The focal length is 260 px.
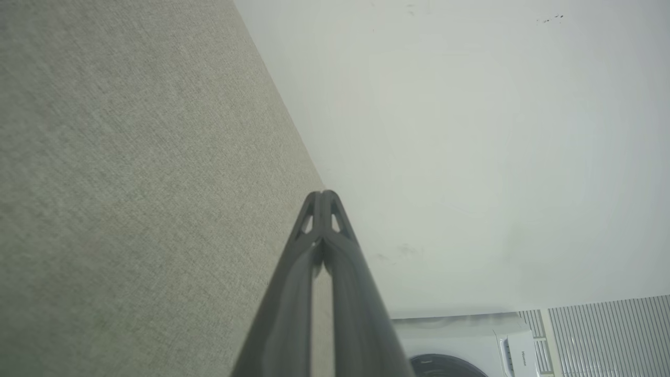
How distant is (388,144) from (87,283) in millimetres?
630

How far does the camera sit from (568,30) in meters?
0.491

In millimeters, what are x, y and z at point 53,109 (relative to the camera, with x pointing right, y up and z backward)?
(-143, 36, -124)

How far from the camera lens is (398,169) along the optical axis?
0.719 m

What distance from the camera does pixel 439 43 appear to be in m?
0.526

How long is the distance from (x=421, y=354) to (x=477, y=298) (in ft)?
1.109

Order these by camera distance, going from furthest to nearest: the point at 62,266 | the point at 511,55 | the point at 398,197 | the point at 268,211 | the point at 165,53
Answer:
1. the point at 398,197
2. the point at 511,55
3. the point at 268,211
4. the point at 165,53
5. the point at 62,266

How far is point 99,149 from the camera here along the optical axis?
141mm

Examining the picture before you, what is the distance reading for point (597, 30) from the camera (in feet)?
1.594

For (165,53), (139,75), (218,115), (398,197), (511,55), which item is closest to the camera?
(139,75)

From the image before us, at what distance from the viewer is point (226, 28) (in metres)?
0.300

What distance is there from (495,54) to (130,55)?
0.629 m

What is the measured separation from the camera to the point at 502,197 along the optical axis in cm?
75.2

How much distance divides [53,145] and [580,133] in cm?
91.2

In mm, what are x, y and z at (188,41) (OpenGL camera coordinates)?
(-131, 126, -228)

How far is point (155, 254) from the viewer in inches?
6.26

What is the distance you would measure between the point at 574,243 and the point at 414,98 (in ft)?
2.625

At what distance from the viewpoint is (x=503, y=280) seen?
0.993 metres

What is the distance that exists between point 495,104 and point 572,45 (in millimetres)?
181

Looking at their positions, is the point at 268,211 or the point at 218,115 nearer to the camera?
the point at 218,115

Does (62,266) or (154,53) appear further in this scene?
(154,53)

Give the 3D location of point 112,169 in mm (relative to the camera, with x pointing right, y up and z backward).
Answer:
(-128, 6, -145)

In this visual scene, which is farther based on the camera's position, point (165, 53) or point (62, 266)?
point (165, 53)
